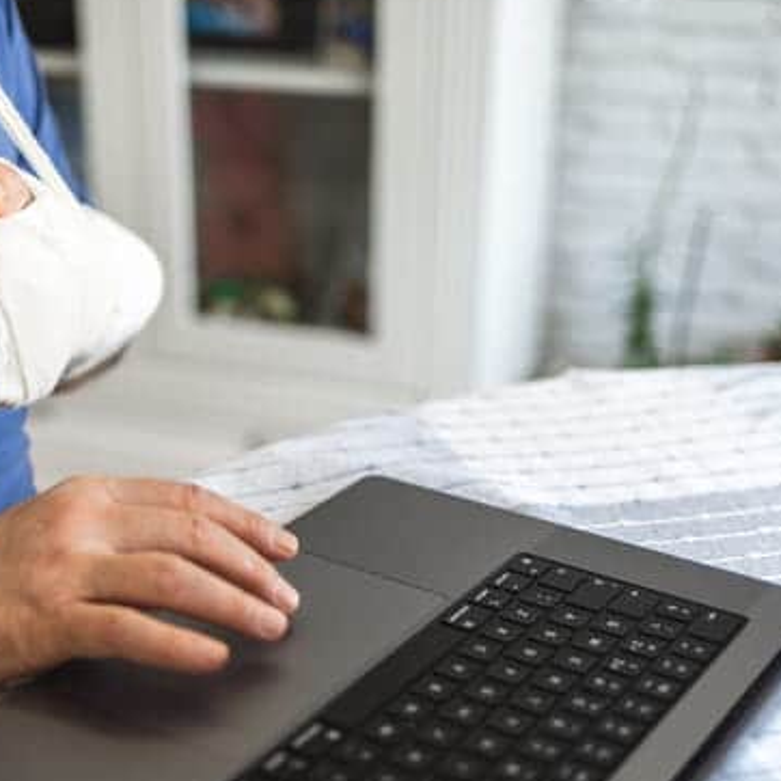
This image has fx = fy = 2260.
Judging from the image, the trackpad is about 17.3 centimeters long.
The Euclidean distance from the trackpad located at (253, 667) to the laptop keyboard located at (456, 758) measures 11.1 centimeters.
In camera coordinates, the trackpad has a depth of 95.8 centimeters.
